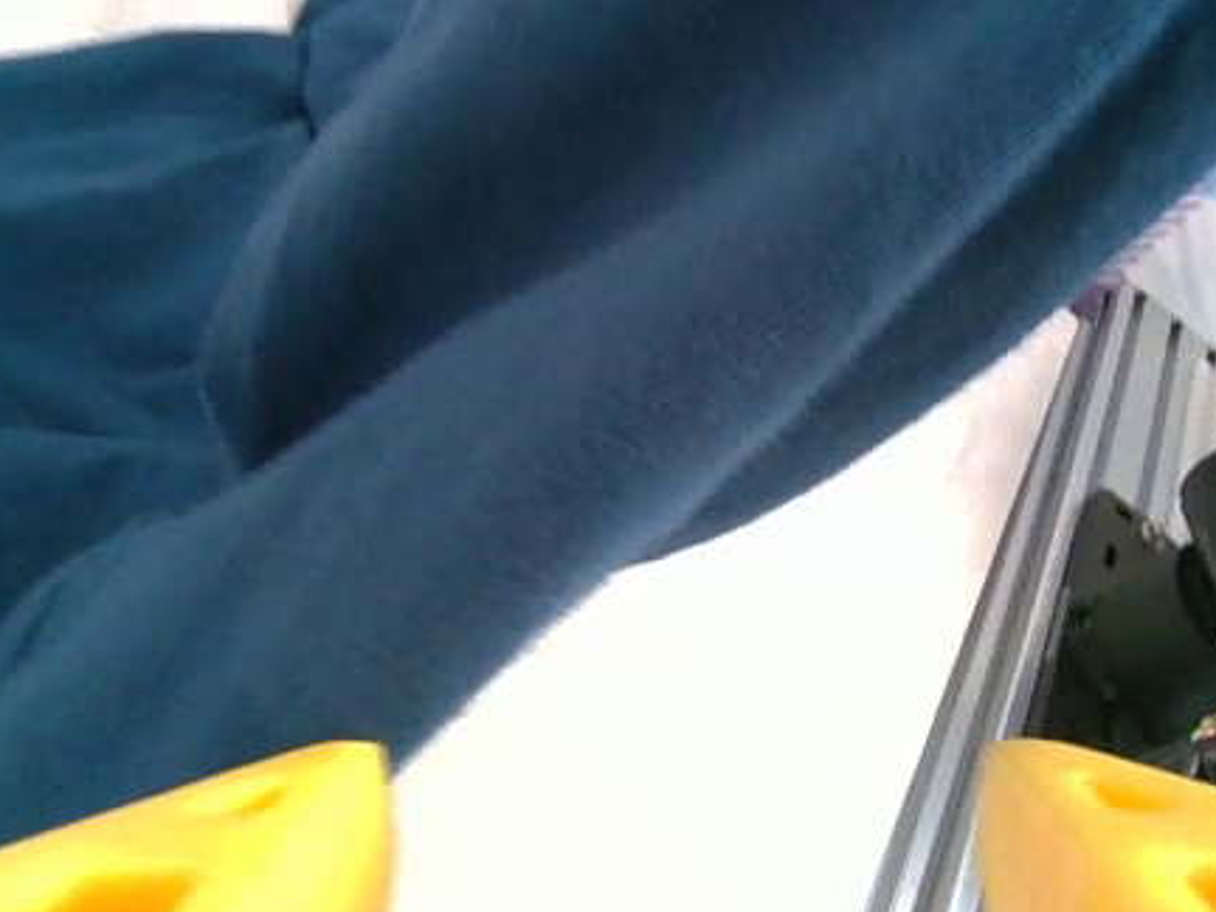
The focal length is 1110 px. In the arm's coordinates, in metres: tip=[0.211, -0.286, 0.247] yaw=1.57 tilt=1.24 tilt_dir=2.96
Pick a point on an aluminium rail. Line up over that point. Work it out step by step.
Aluminium rail: at (1003, 660)
Going straight down, the gripper lands: below the picture
Gap right in the picture ≈ 0.266 m
Gap up in the picture ≈ 0.183 m
Picture right, in the arm's axes = (cos(yaw), sin(yaw)) = (cos(1.57), sin(1.57)) = (0.001, 1.000)
Picture up, in the arm's axes = (-sin(yaw), cos(yaw)) = (-1.000, 0.001)
Move = gap right × picture right + gap up × picture up = 0.266 × (0.001, 1.000) + 0.183 × (-1.000, 0.001) = (-0.183, 0.266) m
Target = tip + move = (0.211, -0.286) + (-0.183, 0.266) = (0.028, -0.020) m
Distance to move = √((-0.183)² + 0.266²) = 0.323 m
Lined up before moving (within 0.02 m)? 0.323 ≥ 0.02, so no
